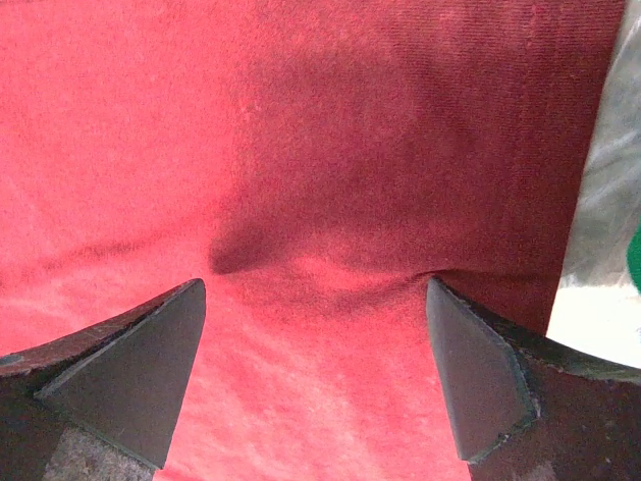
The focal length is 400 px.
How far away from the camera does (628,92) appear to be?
0.10m

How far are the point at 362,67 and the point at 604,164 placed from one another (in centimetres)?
7.7

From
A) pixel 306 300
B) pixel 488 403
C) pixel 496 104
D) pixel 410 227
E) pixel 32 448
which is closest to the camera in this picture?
pixel 32 448

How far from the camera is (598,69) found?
0.10 meters

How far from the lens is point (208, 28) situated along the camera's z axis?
0.373 ft

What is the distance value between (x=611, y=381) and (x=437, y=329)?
0.08 metres

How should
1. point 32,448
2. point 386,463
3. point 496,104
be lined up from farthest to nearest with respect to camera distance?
point 386,463, point 496,104, point 32,448

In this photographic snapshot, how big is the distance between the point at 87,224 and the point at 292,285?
86 millimetres

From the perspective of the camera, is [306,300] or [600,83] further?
[306,300]

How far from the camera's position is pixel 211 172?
0.14 meters

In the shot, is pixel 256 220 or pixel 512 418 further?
pixel 256 220

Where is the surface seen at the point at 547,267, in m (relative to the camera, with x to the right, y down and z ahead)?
(0.078, 0.009, 0.135)

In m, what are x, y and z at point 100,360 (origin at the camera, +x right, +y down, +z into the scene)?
(-0.045, 0.024, 0.082)

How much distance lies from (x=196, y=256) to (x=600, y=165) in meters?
0.14

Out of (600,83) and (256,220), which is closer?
(600,83)

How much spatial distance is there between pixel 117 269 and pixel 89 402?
10.2 centimetres

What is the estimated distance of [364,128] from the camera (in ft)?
0.40

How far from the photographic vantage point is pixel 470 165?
4.78 inches

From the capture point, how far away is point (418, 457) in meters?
0.20

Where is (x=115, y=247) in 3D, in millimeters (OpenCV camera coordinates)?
(-84, 3, 164)

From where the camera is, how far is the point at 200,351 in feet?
0.62

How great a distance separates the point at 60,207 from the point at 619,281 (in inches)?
8.18

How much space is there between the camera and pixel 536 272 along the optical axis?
136mm
